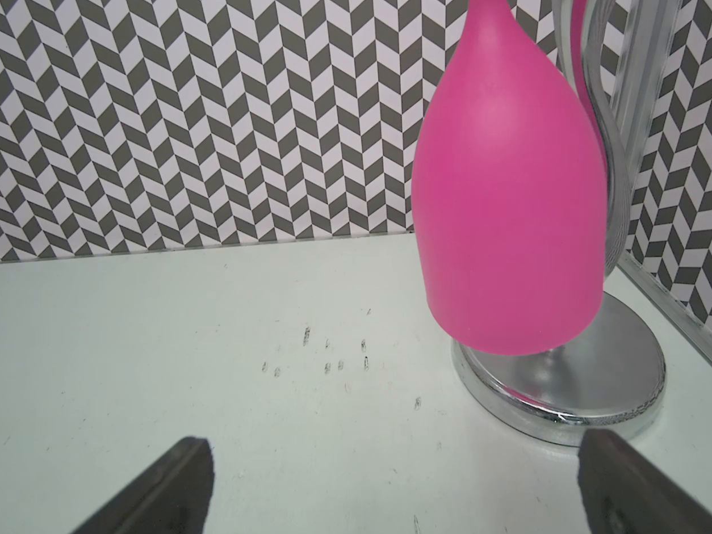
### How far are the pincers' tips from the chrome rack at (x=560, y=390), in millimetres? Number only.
204

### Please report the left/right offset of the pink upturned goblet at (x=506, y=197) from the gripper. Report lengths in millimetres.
46 to the right

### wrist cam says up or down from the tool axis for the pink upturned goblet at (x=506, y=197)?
up

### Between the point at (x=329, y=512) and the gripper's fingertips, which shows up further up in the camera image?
the gripper's fingertips

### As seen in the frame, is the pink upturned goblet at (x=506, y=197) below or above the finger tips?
above

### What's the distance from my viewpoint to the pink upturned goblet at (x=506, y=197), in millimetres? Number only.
132

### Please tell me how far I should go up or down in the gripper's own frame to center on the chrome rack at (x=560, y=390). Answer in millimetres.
112 down

